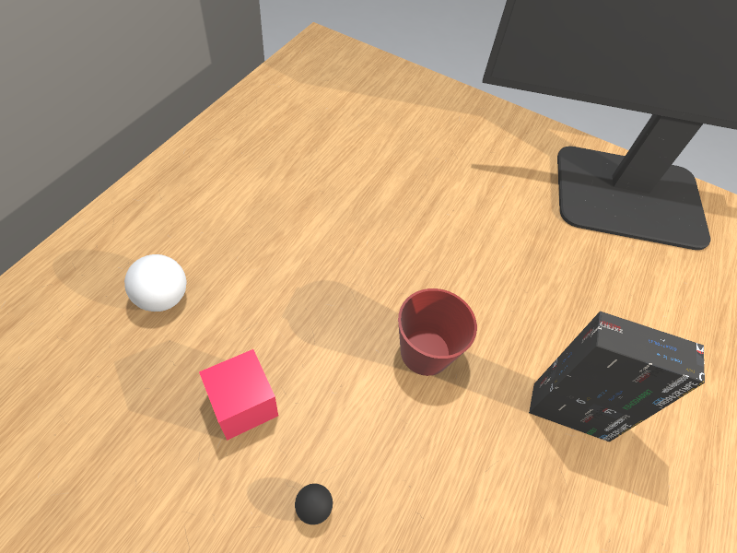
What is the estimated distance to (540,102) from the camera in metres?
2.252

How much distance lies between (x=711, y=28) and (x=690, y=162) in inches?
71.29

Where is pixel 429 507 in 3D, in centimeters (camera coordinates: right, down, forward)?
(6.2, 23.4, 52.4)

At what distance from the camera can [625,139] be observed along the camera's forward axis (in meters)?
2.160

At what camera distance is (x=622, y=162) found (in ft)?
2.557

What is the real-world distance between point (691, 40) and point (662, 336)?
0.365m

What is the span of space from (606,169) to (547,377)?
1.374 ft

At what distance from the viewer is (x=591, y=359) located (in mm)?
465

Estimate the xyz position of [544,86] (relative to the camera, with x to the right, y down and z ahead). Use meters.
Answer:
(0.228, -0.246, 0.667)

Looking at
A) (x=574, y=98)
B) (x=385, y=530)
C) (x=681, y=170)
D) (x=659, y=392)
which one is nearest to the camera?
(x=659, y=392)

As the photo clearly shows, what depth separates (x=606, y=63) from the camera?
0.628m

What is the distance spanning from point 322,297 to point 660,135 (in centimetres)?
51.0

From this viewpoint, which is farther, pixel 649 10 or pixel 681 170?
pixel 681 170

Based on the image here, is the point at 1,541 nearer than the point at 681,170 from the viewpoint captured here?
Yes

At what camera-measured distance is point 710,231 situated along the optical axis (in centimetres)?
77.2

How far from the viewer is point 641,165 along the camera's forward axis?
75.3 centimetres

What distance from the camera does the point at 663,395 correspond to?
0.471m
